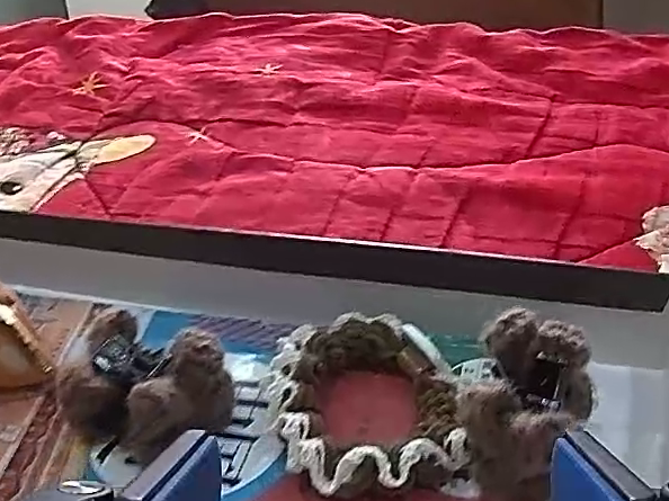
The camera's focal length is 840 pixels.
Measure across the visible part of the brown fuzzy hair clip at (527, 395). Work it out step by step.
Actual span ≈ 5.5 cm
Edge pixels: (485, 498), (558, 322)
Apparent span = √((558 − 485)² + (498 − 322)²) = 191 px
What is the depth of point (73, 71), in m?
0.596
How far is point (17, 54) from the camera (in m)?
0.644
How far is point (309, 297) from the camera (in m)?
0.315
